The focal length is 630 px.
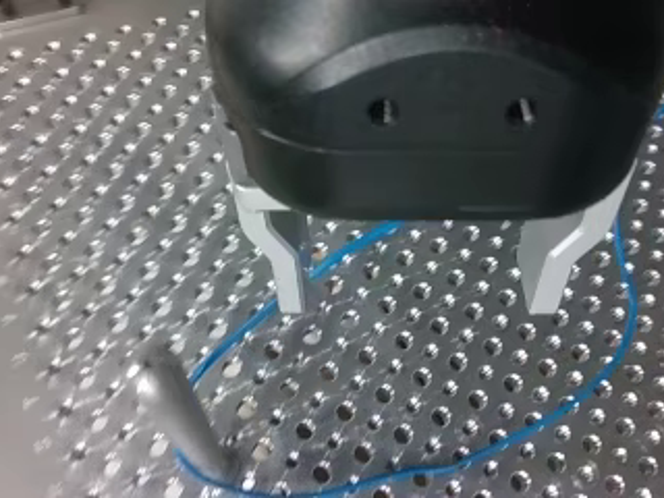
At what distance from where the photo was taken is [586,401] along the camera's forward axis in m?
0.297

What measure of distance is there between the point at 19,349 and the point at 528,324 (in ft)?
0.785

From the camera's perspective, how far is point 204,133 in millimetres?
348

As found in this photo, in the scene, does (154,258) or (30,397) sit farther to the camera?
(154,258)

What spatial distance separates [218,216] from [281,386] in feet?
0.309

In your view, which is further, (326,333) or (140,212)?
(140,212)

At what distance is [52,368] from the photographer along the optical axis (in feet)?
0.943

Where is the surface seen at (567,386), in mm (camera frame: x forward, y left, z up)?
(300, -115, -67)

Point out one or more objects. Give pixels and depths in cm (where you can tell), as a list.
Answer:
- blue cable [631,312]
- post [175,413]: 15.2 cm

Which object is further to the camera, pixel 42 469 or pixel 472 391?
pixel 472 391

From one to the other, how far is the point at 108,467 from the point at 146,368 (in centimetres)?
16.0

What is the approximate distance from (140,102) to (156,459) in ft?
0.625

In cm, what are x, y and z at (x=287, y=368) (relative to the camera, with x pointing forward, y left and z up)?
(29.5, 2.1, -5.6)

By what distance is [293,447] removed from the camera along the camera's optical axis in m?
0.278

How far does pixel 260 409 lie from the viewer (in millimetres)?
285

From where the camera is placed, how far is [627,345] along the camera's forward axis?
31.2 cm

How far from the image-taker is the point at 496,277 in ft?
1.062

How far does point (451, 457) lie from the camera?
281 mm
